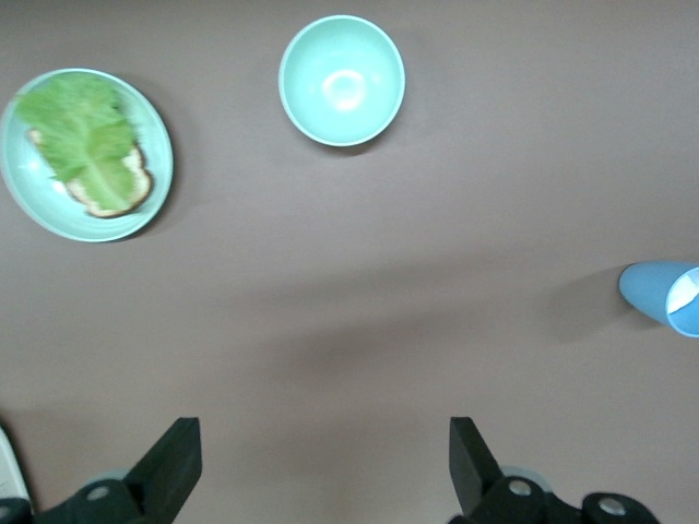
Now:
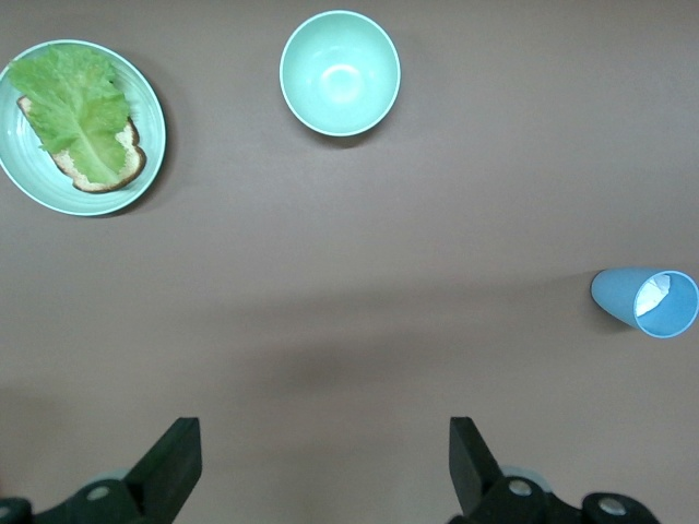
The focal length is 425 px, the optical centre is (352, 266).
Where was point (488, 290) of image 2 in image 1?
[509, 292]
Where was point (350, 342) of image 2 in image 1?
[369, 351]
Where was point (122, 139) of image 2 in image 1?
[129, 163]
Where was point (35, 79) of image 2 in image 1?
[41, 110]
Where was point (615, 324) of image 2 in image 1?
[645, 321]
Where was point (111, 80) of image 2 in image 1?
[115, 105]
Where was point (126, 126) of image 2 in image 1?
[131, 149]
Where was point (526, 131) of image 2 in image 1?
[541, 124]
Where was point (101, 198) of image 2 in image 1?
[113, 222]
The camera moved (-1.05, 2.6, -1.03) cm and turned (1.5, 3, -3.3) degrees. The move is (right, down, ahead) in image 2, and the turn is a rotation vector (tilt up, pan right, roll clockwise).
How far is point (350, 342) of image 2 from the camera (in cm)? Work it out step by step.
Match in image 1: (369, 351)
Lens distortion: small
Without the rotation = (369, 351) rotated by (-1.5, -3, 3.3) degrees = (342, 363)
Shift in y = 363 - 342 = 21 px
Pixels from centre = 363 - 266 = 97 px
Depth = (focal length * move down - pixels from centre * move ahead) / shift = (425 * 2.6 - 97 * (-1.03)) / 21 = (1105 - (-99.91)) / 21 = 1204.91 / 21 = 57.4 cm
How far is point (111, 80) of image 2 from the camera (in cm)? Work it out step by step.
Match in image 1: (115, 105)
Lens distortion: small
Without the rotation = (115, 105) rotated by (-1.5, -3, 3.3) degrees = (97, 99)
Shift in y = 99 - 80 = 19 px
Pixels from centre = 99 - 266 = -167 px
Depth = (focal length * move down - pixels from centre * move ahead) / shift = (425 * 2.6 - (-167) * (-1.03)) / 19 = (1105 - 172.01) / 19 = 932.99 / 19 = 49.1 cm
